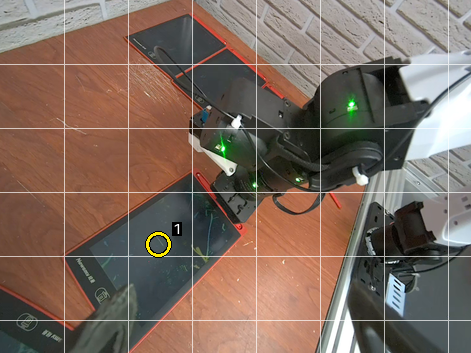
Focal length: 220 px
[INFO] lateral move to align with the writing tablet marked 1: left 0.128 meters
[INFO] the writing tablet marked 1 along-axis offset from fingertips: 0.176 meters
